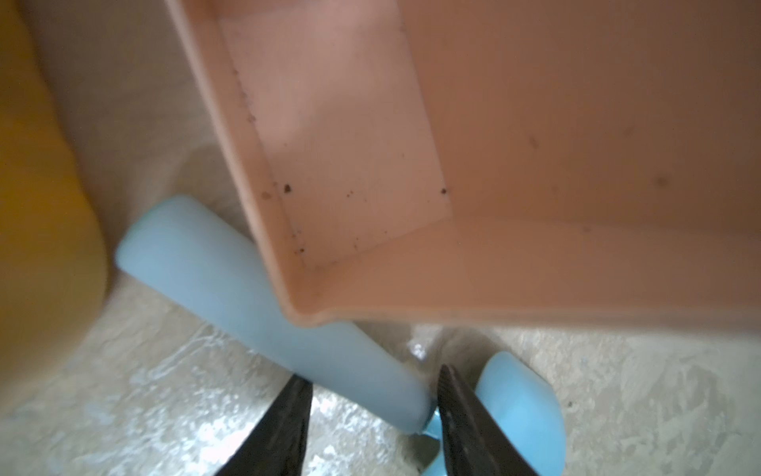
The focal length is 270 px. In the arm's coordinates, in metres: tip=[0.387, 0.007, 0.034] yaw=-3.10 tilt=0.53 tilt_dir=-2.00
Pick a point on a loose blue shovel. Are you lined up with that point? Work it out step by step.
Loose blue shovel: at (246, 296)
Spot straight below the gripper: (377, 388)
Gap right in the picture ≈ -0.042 m
Gap up in the picture ≈ 0.035 m
Picture right, in the arm's axes = (cos(yaw), sin(yaw)) = (cos(-3.10), sin(-3.10)) = (-0.999, -0.042)
Picture up, in the arm's axes = (-sin(yaw), cos(yaw)) = (0.042, -0.999)
Move = gap right × picture right + gap up × picture up = -0.042 × (-0.999, -0.042) + 0.035 × (0.042, -0.999) = (0.043, -0.033) m
Target = tip + move = (0.387, 0.007) + (0.043, -0.033) = (0.430, -0.026) m
Distance to move = √(0.043² + (-0.033)²) = 0.054 m
Lined up (within 0.02 m)? 0.054 ≥ 0.02, so no
